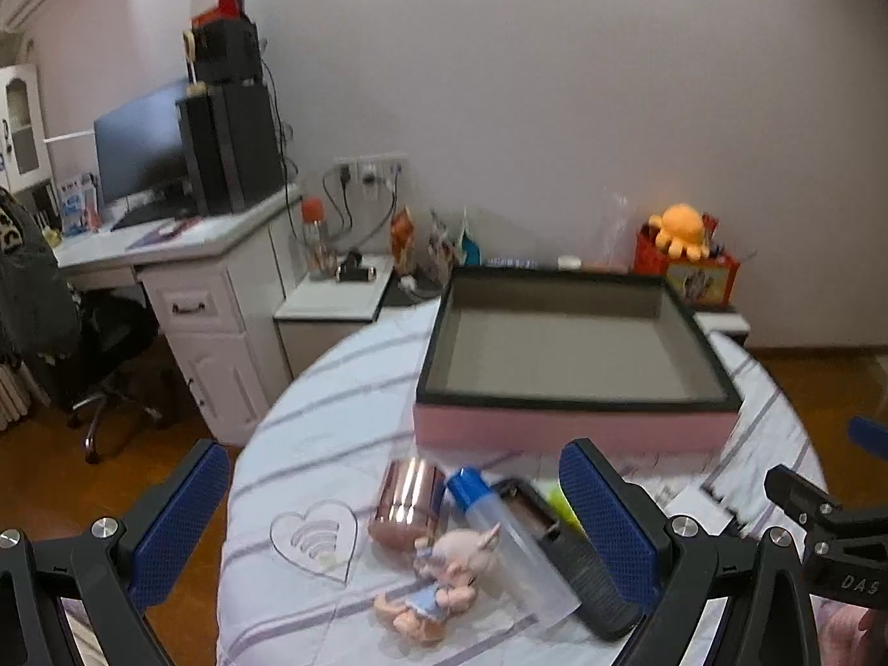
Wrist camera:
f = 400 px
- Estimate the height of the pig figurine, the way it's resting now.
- 46 millimeters.
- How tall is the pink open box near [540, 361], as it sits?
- 53 millimeters.
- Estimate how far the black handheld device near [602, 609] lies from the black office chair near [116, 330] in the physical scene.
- 1492 millimeters.
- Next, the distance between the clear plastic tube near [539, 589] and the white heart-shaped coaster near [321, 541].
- 147 millimeters.
